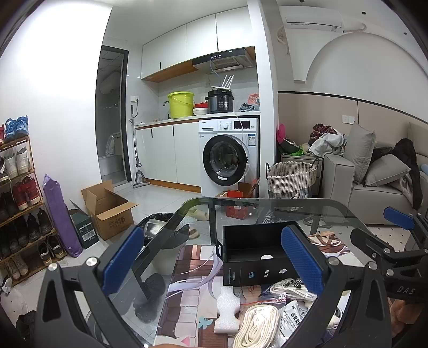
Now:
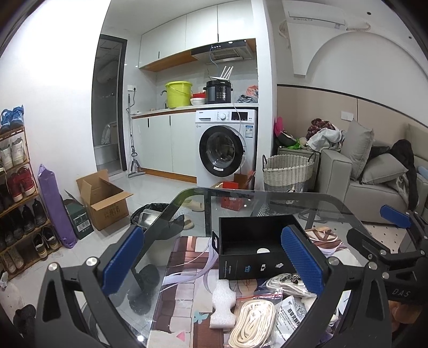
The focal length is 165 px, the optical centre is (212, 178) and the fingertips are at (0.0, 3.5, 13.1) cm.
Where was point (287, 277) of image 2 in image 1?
[291, 282]
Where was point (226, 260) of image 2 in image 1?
[230, 267]
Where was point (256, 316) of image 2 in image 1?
[260, 320]
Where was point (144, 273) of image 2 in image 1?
[150, 282]
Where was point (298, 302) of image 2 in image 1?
[302, 306]
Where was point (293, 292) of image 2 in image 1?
[297, 296]
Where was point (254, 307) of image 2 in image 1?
[258, 312]
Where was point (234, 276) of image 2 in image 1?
[238, 283]
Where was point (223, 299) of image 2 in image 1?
[227, 304]
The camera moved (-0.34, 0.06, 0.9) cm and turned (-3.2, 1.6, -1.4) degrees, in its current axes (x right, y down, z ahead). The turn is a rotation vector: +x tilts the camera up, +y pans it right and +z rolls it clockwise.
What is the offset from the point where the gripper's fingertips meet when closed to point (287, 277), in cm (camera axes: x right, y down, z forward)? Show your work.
In image 1: (291, 282)
Lens distortion: too large to triangulate
Estimated depth ≈ 22.7 cm
Right of the camera ≈ 13.1 cm
Down from the camera ≈ 17.4 cm
From the fingertips = (right, down, depth) − fingertips = (13.1, 17.4, 22.7) − (0.0, 3.5, 13.1) = (13.1, 13.9, 9.6) cm
Is that point where the fingertips would close? no
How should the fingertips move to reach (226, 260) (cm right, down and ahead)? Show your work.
In image 1: (230, 267)
Lens distortion: too large to triangulate
Estimated depth ≈ 24.7 cm
Right of the camera ≈ 2.2 cm
Down from the camera ≈ 13.6 cm
From the fingertips = (right, down, depth) − fingertips = (2.2, 13.6, 24.7) − (0.0, 3.5, 13.1) = (2.2, 10.1, 11.6) cm
Is that point where the fingertips would close? no
